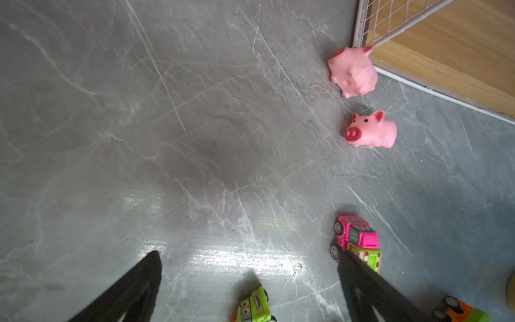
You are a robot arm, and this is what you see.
the pig located at (353, 70) left-right relation to gripper:
right
TCP vertical move in camera frame for the pig located at (353, 70):
up
fingertips to the pig located at (353, 70) along approach axis (metres):
0.104
L/R offset from the jaws to the green car located at (253, 309) (metres; use signs: + is right):
0.003
the green car located at (253, 309) approach depth from the jaw tips (metres):
0.019
in-hand camera vertical offset from the tool axis to the green car located at (253, 309) (metres; count down as positive):
0.082
